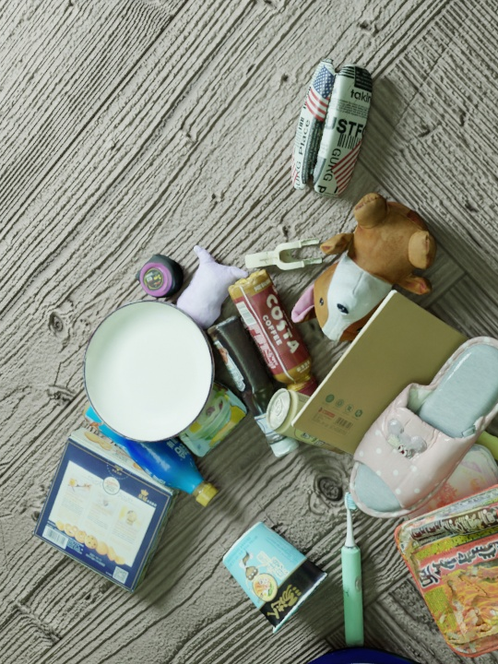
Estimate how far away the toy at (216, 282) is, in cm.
114.2
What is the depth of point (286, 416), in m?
1.06
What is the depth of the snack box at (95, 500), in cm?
124.9
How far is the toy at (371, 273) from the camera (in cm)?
103.9
